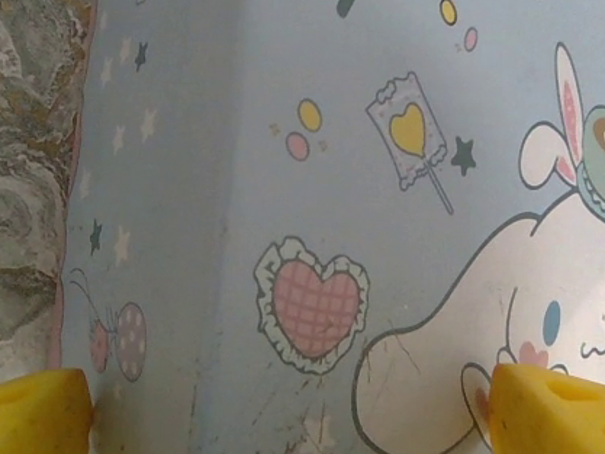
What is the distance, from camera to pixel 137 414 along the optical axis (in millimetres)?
82

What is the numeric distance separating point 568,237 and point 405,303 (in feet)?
0.14

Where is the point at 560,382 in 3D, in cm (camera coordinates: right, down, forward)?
(3.7, 2.2, 8.5)

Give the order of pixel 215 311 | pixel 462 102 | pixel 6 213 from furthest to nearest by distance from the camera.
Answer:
pixel 6 213
pixel 462 102
pixel 215 311

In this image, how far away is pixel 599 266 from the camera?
11.5 cm

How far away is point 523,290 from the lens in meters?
0.10

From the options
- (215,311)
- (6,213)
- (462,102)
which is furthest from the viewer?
(6,213)

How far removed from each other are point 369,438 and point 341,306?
2.0 cm

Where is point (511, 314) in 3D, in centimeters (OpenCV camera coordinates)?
(3.6, 1.5, 10.1)

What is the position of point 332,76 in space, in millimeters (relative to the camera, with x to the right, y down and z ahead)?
(4, -21, 77)

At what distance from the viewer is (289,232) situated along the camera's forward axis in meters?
0.07

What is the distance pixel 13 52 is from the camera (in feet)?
0.37

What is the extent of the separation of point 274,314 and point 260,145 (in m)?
0.02

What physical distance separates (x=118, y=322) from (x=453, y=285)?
0.05 m

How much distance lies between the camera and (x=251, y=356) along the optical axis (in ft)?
0.24

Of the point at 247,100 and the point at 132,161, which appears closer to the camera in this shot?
the point at 247,100

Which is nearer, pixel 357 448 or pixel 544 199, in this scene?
pixel 357 448

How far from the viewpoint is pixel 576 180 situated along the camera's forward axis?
0.11 m

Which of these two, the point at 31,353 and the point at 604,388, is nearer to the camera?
the point at 604,388

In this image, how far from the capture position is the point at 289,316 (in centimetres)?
7.5

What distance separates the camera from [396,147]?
0.08 meters

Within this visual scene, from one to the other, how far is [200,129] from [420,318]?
0.141 feet
